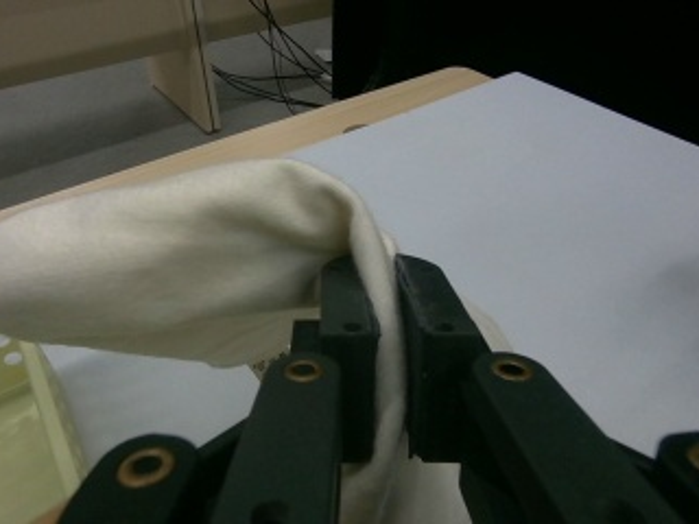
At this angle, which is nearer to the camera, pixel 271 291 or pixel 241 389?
pixel 271 291

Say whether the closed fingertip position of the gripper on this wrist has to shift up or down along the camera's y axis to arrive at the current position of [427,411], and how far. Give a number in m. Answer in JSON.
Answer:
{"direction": "down", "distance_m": 0.017}

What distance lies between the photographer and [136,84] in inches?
86.11

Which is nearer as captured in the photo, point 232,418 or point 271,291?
point 271,291

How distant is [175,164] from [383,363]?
458 mm

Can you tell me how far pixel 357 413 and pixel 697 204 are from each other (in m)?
0.476

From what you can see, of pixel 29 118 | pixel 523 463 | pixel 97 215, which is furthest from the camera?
pixel 29 118

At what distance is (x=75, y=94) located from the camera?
2.084m

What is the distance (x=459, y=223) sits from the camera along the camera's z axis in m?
0.399

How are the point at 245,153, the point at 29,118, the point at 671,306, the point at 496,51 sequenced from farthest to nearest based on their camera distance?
the point at 29,118 > the point at 496,51 > the point at 245,153 > the point at 671,306

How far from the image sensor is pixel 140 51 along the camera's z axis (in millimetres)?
1531

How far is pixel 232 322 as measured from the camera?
126mm

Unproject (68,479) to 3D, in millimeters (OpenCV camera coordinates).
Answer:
(-97, 75, 160)

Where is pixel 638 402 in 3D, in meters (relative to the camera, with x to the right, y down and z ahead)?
(0.172, 0.084, 0.284)

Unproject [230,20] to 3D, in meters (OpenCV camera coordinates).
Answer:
(-0.414, -0.838, 1.630)

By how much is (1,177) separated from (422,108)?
5.522 ft

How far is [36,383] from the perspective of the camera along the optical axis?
0.186m

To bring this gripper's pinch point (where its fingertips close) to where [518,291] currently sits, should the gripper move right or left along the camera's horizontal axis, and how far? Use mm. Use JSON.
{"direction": "right", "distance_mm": 115}

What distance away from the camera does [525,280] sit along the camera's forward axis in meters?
0.354

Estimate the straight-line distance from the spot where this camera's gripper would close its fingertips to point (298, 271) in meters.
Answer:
0.021

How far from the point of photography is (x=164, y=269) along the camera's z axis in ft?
0.349

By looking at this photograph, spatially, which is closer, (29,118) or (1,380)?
(1,380)

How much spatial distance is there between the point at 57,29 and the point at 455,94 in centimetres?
133.0

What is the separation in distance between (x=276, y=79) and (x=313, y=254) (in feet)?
7.131

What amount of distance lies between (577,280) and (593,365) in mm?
77

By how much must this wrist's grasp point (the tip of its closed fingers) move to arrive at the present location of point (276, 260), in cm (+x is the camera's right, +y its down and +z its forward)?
(-2.5, -0.8, 0.2)

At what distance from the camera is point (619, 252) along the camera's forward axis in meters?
0.380
